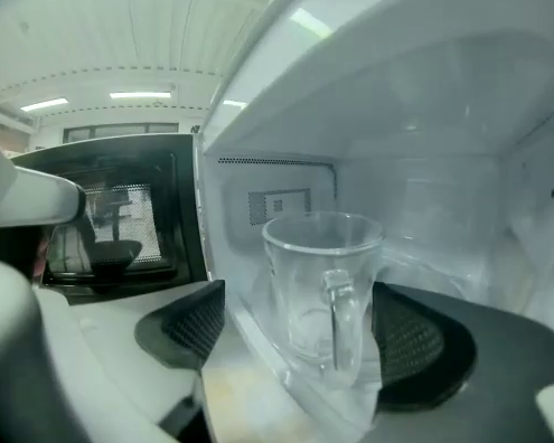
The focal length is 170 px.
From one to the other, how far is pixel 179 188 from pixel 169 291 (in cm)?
14.8

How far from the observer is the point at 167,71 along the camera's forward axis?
201.7cm

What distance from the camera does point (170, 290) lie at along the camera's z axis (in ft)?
0.74

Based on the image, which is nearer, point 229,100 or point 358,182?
point 229,100

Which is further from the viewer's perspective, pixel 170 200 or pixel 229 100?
pixel 170 200

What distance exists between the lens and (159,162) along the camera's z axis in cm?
18.7

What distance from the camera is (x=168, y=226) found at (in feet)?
0.70

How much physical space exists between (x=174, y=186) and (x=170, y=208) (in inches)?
1.18

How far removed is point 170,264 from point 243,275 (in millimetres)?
107

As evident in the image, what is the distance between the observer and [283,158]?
255 mm

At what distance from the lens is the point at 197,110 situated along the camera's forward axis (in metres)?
3.81

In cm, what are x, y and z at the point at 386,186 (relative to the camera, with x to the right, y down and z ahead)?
(18.6, -5.7, 24.6)

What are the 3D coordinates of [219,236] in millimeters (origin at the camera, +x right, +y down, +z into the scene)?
(-78, 21, 228)

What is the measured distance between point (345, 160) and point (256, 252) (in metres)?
0.24

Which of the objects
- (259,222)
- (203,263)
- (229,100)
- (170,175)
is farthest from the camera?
(259,222)

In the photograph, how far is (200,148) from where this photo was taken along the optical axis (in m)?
0.19

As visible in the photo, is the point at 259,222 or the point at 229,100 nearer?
the point at 229,100

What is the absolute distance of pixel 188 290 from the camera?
231 mm

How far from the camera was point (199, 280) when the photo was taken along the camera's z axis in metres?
0.24

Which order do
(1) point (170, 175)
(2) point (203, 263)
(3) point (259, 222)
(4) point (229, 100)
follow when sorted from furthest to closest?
1. (3) point (259, 222)
2. (2) point (203, 263)
3. (1) point (170, 175)
4. (4) point (229, 100)

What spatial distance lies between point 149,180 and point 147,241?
0.272ft

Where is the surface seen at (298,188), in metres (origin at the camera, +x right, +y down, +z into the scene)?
(0.040, -0.063, 0.315)

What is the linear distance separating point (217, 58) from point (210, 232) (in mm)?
3171
